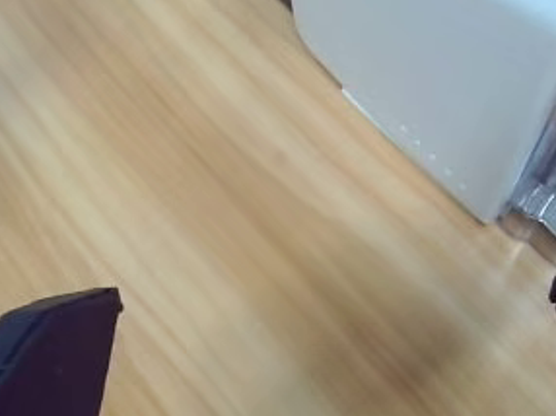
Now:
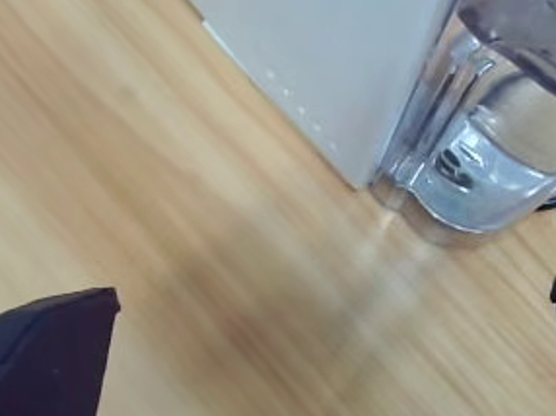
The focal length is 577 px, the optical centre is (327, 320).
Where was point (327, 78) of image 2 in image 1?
[460, 127]
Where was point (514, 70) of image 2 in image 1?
out of view
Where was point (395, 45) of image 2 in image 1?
[527, 93]
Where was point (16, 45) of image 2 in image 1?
[189, 123]
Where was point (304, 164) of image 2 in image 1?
[436, 204]
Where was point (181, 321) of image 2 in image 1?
[330, 349]
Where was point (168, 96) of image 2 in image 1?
[313, 154]
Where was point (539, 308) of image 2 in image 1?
out of view
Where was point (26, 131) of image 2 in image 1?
[198, 192]
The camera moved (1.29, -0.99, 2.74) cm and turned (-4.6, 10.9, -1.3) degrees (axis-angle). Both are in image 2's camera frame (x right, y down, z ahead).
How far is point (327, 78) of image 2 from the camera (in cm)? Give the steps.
Match in image 1: (460, 127)
Lens distortion: small
With the camera's turn undone = (460, 127) rotated by (4.6, -10.9, 1.3) degrees = (355, 82)
Shift in x = 355 - 327 = 28 px
Pixels from centre = 355 - 327 = 28 px
Depth = (focal length * move right - pixels from centre * move ahead) / shift = (577 * 1.29 - 28 * 2.74) / 28 = (744.33 - 76.72) / 28 = 667.61 / 28 = 23.8 cm
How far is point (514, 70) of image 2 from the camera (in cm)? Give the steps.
Match in image 1: out of view, so can't triangulate
Depth by eye ≈ 17.6 cm
